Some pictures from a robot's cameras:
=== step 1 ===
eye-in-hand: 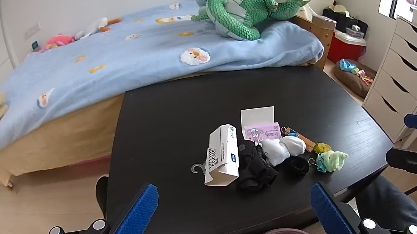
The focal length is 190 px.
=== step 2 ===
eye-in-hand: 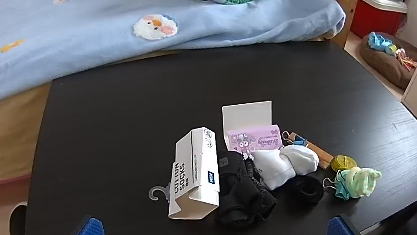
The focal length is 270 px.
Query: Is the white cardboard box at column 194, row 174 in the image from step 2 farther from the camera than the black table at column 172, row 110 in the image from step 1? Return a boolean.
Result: false
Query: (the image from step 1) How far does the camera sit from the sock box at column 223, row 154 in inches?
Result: about 9.1 inches
